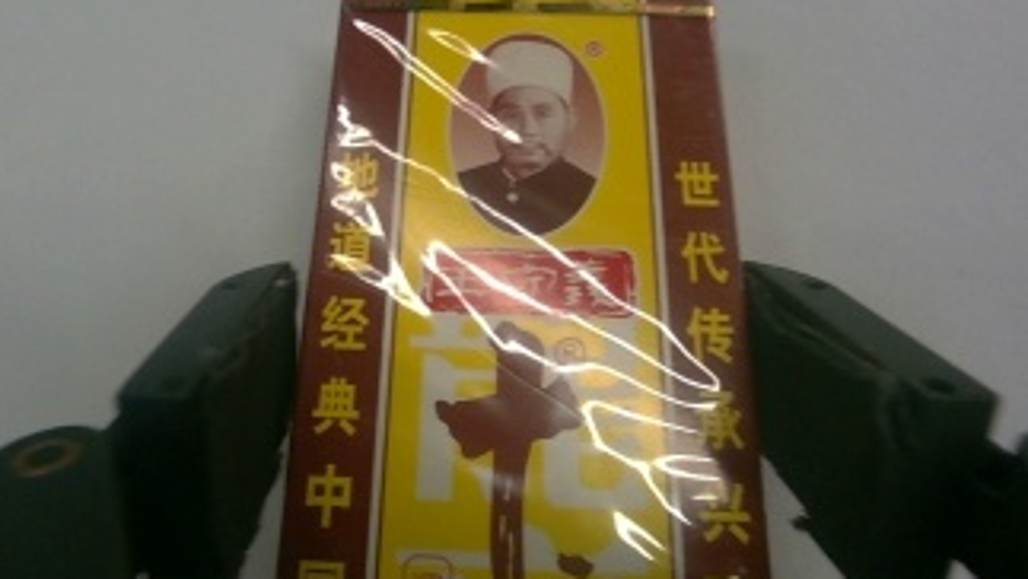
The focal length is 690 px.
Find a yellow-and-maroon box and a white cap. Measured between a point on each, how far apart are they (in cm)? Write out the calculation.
Yellow-and-maroon box: at (526, 510), depth ≈ 7.3 cm
White cap: at (526, 62), depth ≈ 9.0 cm
Difference in the image plane ≈ 5.3 cm
Depth difference = 9.0 − 7.3 = 1.7 cm
Total distance = √(difference in the image plane² + depth difference²) = √(5.3² + 1.7²) = 5.6 cm
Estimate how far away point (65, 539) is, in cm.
5.1
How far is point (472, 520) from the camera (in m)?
0.07
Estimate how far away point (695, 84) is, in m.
0.09
